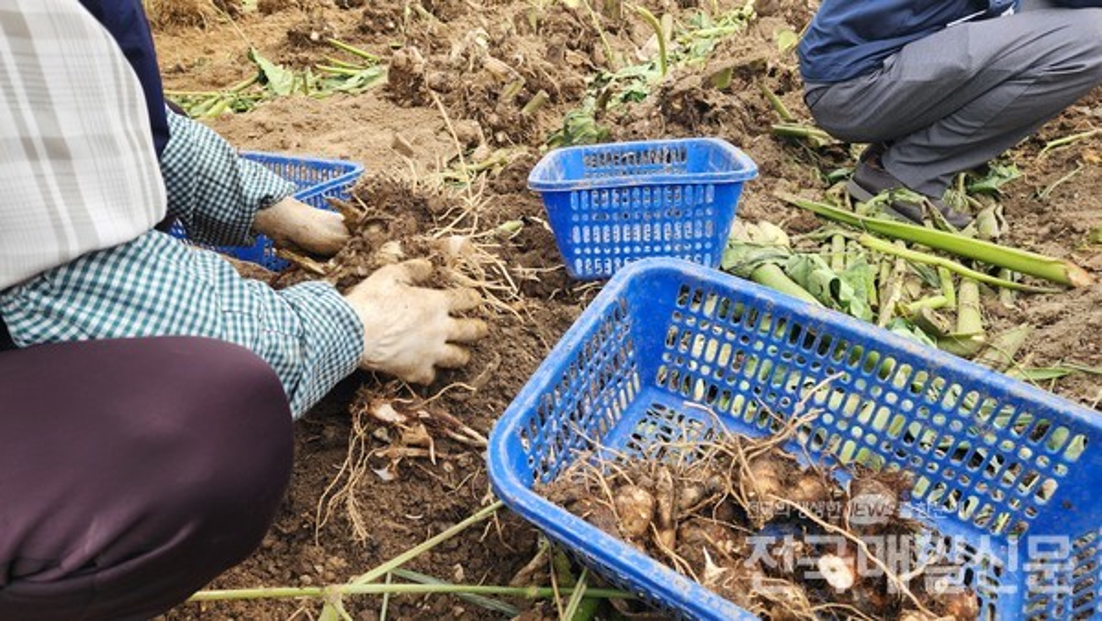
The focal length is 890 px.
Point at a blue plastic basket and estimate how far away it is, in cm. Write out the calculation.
Pixel: (641, 201)
Edges: (548, 212), (755, 175)
Span in pixels = √((755 − 548)² + (212 − 175)²) = 210 px
True span ≈ 31.6 cm
Depth = focal length × true span ÷ span in pixels = 890 × 31.6 ÷ 210 = 133.9 cm
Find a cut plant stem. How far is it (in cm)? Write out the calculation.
Pixel: (401, 590)
Edges: (191, 598), (632, 594)
Span in pixels = √((632 − 191)² + (598 − 594)²) = 441 px
True span ≈ 45.5 cm
Depth = focal length × true span ÷ span in pixels = 890 × 45.5 ÷ 441 = 91.8 cm
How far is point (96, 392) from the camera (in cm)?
73.7
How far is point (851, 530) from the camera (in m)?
0.896
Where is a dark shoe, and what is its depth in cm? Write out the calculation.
Pixel: (900, 206)
Edges: (854, 171), (963, 226)
Span in pixels = √((963 − 854)² + (226 − 171)²) = 122 px
True span ≈ 23.0 cm
Depth = focal length × true span ÷ span in pixels = 890 × 23.0 ÷ 122 = 167.8 cm
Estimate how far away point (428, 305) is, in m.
1.066
